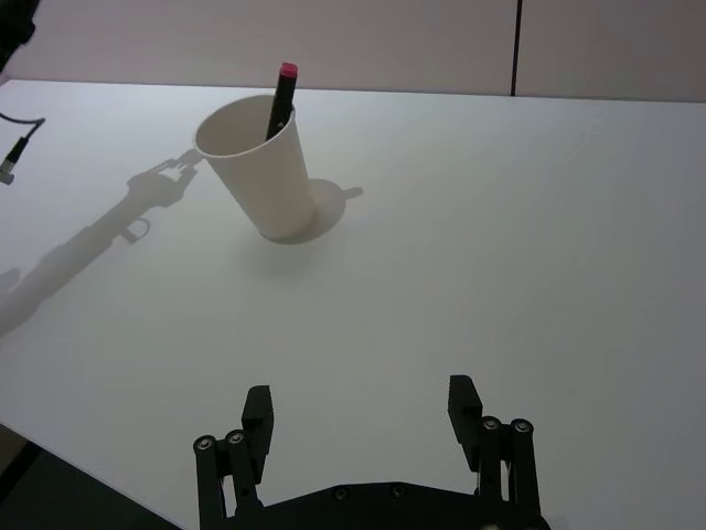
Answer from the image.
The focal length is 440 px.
How far is the spot at pixel (332,412) from me, looking through this camera? Round it. Tell me briefly.
12 inches, roughly.

Point to the pen holder.
(263,167)

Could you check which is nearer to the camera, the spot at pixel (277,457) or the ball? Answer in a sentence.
I can't find the ball in this picture.

